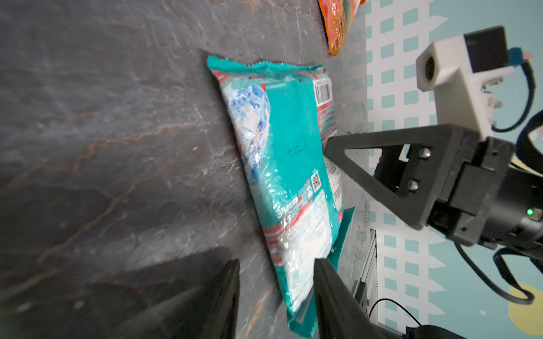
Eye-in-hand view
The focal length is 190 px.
> Give the end-effector-frame move to the bag at (282, 152), all three parts. Use centimeters.
right by 0.5; up by 4.4; forward by 3.9
